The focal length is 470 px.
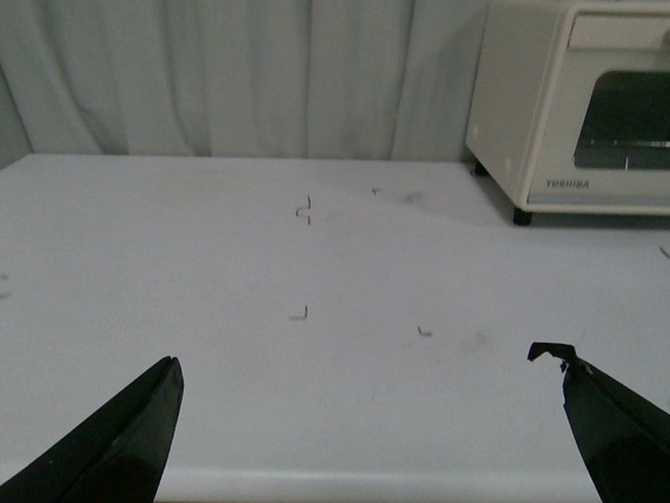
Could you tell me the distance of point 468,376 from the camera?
357mm

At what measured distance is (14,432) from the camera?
0.300 meters

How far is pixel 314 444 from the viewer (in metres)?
0.302

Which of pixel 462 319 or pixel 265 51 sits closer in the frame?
pixel 462 319

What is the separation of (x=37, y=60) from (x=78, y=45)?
0.209 ft

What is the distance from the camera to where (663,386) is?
1.155ft

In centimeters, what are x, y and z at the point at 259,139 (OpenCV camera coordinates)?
(-11.0, -16.2, 68.4)

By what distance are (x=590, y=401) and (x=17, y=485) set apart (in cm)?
9.8

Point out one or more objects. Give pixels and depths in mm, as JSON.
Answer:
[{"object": "grey curtain", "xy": [217, 54], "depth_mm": 622}, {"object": "oven", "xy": [586, 107], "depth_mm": 472}]

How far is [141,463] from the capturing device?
0.267 feet

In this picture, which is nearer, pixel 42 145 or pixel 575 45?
pixel 575 45

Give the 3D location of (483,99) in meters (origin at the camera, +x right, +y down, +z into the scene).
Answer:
(0.190, -0.195, 0.611)

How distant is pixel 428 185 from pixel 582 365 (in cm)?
61.2

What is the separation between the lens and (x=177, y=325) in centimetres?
39.9

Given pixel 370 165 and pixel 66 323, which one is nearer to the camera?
pixel 66 323

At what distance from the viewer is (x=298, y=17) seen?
1.968ft

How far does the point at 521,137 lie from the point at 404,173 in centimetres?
24.1

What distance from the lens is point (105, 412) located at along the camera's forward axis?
77mm
